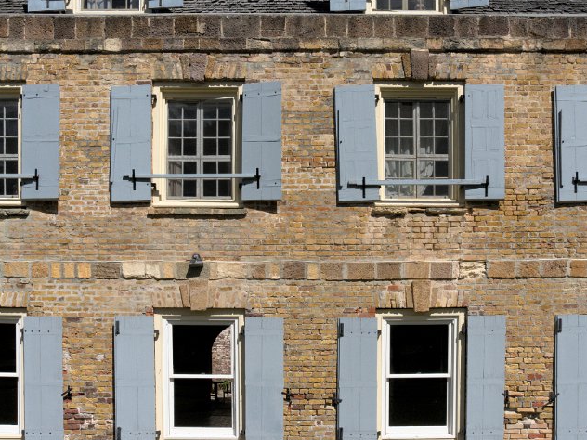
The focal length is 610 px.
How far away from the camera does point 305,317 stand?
8634 millimetres

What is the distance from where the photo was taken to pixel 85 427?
29.1ft

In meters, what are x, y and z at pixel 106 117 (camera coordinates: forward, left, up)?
(8.71, 2.62, 1.45)

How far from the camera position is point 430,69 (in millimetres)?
8408

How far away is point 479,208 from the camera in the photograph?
8502mm

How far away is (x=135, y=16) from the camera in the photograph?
863cm

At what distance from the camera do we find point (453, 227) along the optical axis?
852cm

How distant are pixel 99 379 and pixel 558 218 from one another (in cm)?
677

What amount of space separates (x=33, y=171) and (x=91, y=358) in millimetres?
2724

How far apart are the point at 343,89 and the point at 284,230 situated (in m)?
2.12

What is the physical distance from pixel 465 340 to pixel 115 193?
17.3ft

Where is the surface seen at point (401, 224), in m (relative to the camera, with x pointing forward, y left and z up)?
(8.53, -1.51, -0.06)

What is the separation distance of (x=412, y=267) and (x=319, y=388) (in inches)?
82.9

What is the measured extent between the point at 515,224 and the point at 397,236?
1661mm

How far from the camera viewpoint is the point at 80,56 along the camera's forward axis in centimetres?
871

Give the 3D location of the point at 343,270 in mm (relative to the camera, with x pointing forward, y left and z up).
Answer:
(8538, -692, -696)

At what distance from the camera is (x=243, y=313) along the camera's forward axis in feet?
28.5

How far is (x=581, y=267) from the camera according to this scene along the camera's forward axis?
27.5 feet
